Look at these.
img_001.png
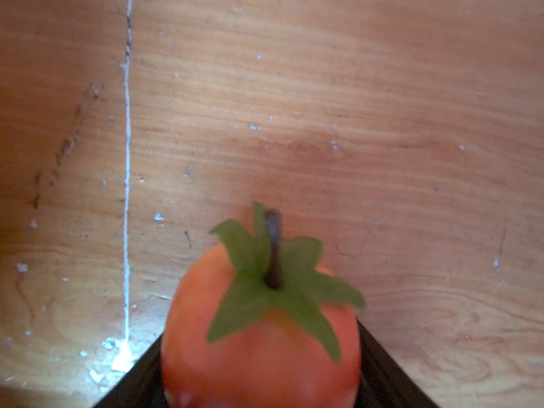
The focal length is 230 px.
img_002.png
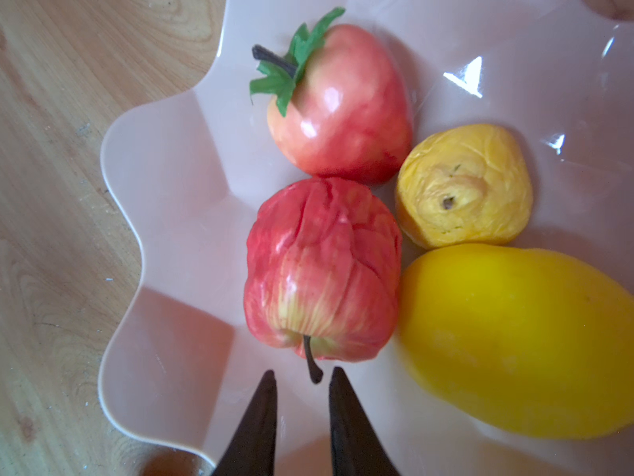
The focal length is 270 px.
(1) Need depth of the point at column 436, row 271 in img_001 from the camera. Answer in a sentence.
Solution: Looking through the camera, the point at column 436, row 271 in img_001 is about 4.2 inches away.
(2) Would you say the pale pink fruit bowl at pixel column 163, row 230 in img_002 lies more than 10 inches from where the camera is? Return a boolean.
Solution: False
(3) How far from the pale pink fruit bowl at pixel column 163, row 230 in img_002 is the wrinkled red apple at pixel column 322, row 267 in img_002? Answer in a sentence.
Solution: The distance separating the wrinkled red apple at pixel column 322, row 267 in img_002 and the pale pink fruit bowl at pixel column 163, row 230 in img_002 is roughly 3.4 inches.
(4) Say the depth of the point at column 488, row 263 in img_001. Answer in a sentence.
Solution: The depth at the point at column 488, row 263 in img_001 is 4.3 inches.
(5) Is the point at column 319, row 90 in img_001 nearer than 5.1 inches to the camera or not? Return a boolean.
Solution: True
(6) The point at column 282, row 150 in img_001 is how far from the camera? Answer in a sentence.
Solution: The point at column 282, row 150 in img_001 appears at a camera distance of 4.1 inches.
